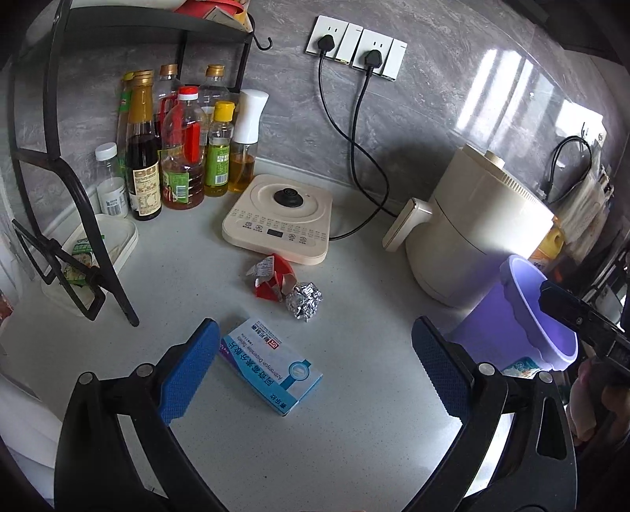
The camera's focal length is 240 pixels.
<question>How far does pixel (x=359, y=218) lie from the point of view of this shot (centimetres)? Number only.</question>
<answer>52.5</answer>
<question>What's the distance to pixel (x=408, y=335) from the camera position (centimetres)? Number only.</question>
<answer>33.4</answer>
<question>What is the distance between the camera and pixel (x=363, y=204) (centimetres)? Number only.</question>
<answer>53.4</answer>
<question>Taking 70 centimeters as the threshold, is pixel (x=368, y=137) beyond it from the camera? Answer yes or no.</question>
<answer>no</answer>
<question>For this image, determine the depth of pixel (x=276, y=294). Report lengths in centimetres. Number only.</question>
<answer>32.0</answer>
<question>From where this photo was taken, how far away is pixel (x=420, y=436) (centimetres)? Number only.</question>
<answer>21.7</answer>
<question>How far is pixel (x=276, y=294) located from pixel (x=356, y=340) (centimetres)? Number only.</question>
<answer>12.5</answer>
